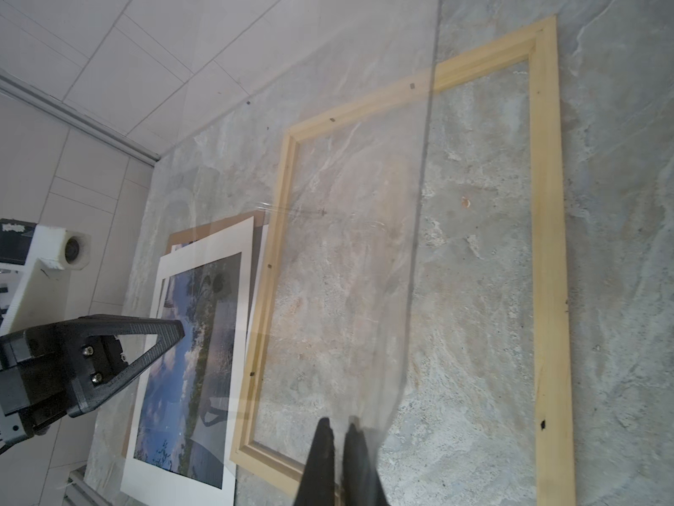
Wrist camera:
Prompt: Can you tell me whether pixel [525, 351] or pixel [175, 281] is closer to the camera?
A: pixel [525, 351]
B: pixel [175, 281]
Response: A

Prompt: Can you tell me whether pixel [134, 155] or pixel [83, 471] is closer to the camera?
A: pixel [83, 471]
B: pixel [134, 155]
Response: A

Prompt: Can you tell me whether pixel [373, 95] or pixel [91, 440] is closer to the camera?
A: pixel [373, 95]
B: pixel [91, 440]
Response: A

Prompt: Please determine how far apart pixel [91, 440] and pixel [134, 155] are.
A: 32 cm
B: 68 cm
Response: B

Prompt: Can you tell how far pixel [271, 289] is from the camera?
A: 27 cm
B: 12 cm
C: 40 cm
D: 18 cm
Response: C

